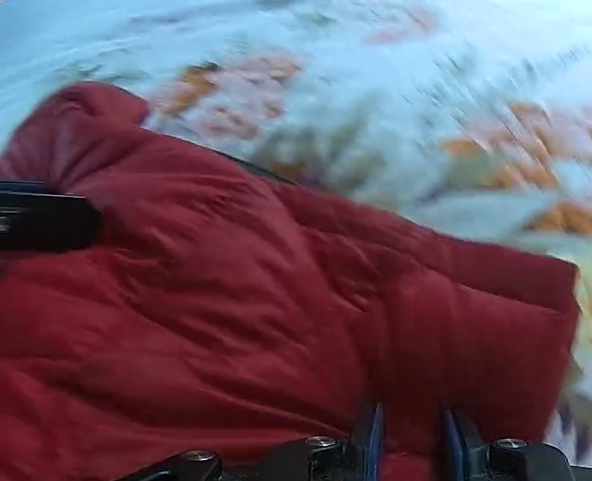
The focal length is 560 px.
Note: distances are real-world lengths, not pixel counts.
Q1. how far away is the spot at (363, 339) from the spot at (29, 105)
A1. approx 13.3in

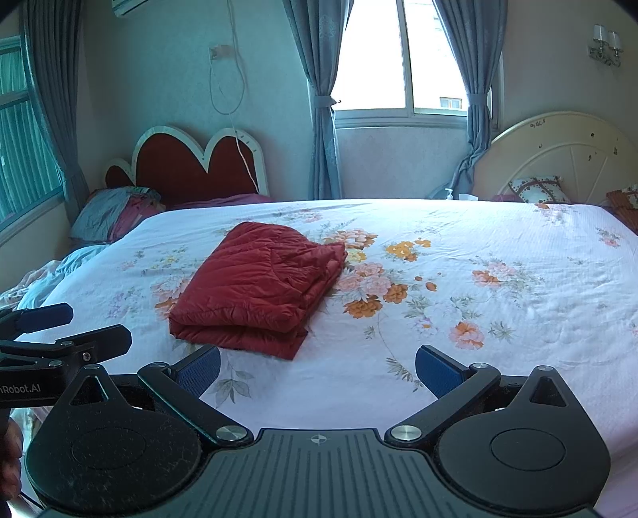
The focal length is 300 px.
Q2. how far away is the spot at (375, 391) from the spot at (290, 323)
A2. approx 5.5in

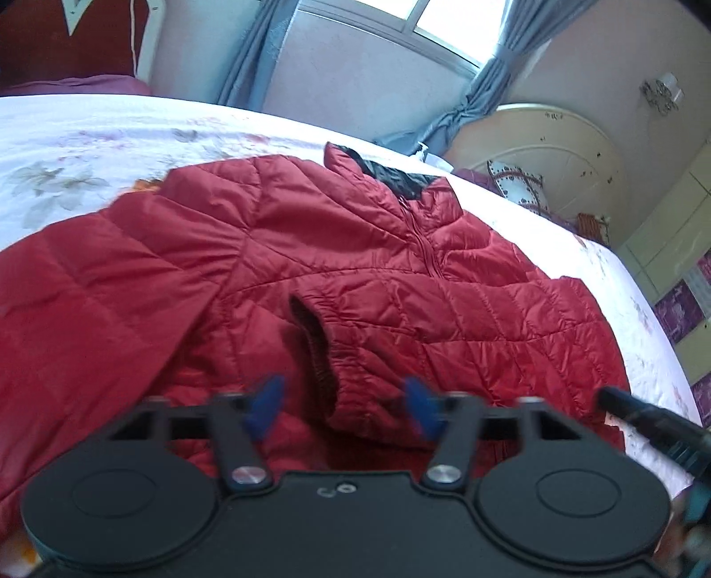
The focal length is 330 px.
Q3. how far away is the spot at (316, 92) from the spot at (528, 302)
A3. approx 47.2in

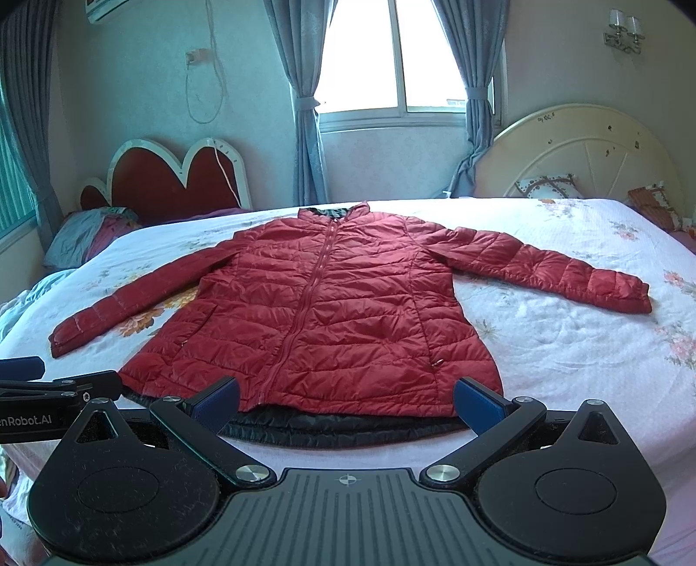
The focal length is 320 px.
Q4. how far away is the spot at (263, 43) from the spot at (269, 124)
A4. approx 19.2in

